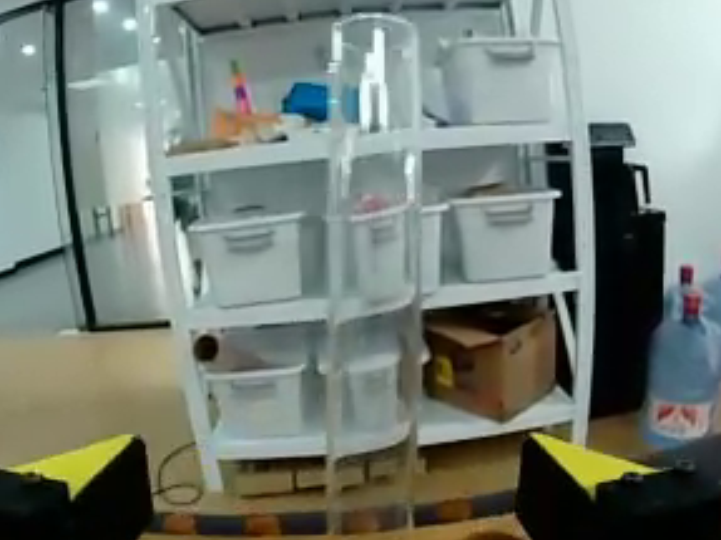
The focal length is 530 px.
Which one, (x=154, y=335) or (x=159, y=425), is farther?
(x=154, y=335)

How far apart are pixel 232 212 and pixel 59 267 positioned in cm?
236.6

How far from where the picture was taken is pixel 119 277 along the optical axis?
326.7 cm

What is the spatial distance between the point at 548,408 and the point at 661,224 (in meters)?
0.70

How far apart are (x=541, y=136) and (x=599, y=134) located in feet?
1.75

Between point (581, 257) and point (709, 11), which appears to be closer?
point (581, 257)

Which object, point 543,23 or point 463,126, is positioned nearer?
point 463,126

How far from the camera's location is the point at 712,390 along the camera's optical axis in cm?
129.9

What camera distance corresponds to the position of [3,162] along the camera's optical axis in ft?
10.34

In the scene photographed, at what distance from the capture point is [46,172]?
10.394 ft

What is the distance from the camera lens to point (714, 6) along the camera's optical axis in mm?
1653

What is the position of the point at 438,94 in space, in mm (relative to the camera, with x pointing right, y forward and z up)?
(260, 1683, 582)

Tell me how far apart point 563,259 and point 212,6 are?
131.7 centimetres

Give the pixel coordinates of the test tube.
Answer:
[375,249]

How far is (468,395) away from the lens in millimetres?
1523

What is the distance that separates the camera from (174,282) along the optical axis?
1344 mm

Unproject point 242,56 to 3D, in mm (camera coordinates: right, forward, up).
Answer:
(-405, 1695, 735)

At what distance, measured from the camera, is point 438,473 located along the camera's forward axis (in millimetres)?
1500
